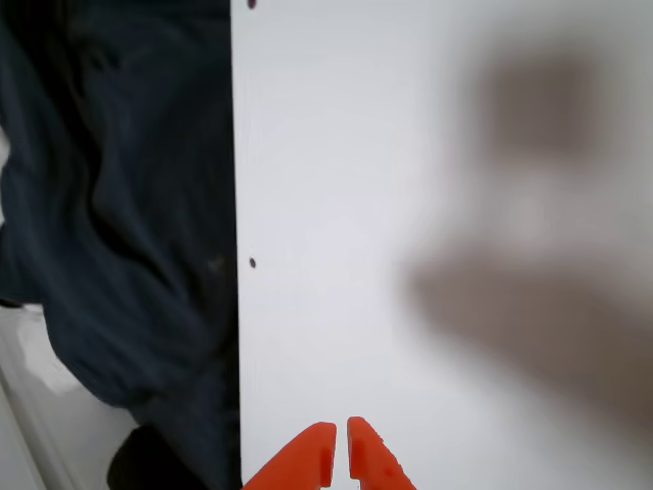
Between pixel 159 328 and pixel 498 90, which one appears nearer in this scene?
pixel 498 90

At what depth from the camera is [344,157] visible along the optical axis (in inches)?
6.66

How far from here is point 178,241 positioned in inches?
14.16

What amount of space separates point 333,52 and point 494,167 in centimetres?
8.7

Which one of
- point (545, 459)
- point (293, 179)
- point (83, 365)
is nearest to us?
point (545, 459)

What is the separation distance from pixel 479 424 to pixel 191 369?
16.74 inches

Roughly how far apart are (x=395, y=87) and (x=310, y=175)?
6.3 cm

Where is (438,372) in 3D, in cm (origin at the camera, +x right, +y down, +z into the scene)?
(5.3, 5.7, 16.6)

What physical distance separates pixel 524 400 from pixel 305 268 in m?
0.126

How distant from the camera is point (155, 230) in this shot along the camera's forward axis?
0.352 m

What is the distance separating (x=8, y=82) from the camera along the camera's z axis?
1.223 feet

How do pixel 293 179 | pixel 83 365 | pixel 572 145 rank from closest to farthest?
pixel 572 145
pixel 293 179
pixel 83 365

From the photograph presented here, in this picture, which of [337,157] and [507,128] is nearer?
[507,128]

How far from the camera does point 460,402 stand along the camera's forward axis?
162mm

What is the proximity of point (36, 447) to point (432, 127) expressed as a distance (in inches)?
40.24

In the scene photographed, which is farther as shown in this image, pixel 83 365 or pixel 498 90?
pixel 83 365

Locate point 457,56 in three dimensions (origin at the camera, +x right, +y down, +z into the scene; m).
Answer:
(0.046, -0.068, 0.124)

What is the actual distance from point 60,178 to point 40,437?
702 mm

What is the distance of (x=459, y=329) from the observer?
0.152 metres

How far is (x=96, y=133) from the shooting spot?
1.164ft

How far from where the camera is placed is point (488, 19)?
0.115 m

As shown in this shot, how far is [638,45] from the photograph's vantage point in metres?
0.092

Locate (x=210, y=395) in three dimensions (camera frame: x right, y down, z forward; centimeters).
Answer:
(-18.1, 23.2, 56.6)
